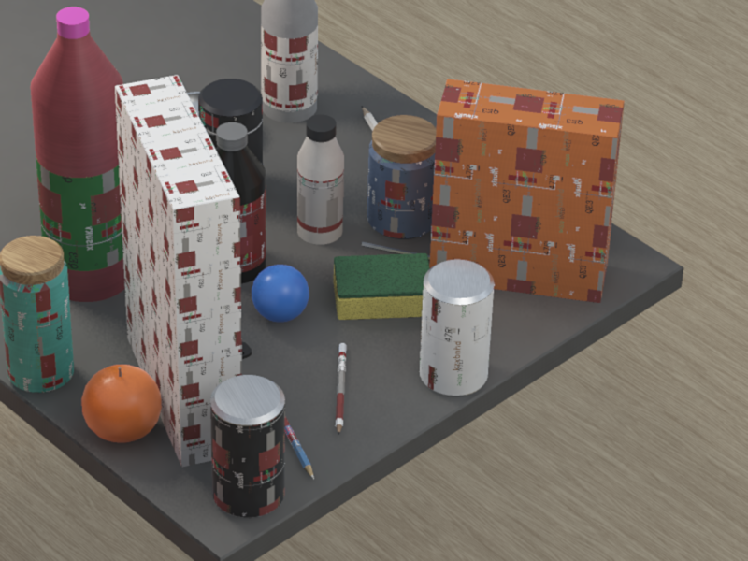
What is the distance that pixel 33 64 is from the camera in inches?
111.89

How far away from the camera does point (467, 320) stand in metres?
2.36

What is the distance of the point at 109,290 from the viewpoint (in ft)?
8.27

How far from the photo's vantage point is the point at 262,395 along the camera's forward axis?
2.23 meters

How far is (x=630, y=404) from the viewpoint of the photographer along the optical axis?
356.3cm

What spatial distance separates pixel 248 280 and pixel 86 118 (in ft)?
0.88

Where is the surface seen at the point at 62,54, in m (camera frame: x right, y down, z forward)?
(-0.292, -0.212, 2.365)

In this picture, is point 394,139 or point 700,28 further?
point 700,28

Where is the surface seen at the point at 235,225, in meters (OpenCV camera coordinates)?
(-0.120, -0.047, 2.181)

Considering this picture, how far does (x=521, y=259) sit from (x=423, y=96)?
1.64 metres

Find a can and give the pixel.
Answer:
(456,327)

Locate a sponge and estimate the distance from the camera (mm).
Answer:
(380,285), 2497 mm

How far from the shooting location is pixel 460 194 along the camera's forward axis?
2482mm

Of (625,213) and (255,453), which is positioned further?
(625,213)

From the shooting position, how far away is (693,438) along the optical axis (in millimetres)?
3510

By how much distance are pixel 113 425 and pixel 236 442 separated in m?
0.15

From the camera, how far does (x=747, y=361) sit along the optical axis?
3.64 meters

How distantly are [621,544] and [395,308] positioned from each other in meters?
0.95

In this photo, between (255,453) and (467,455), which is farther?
(467,455)
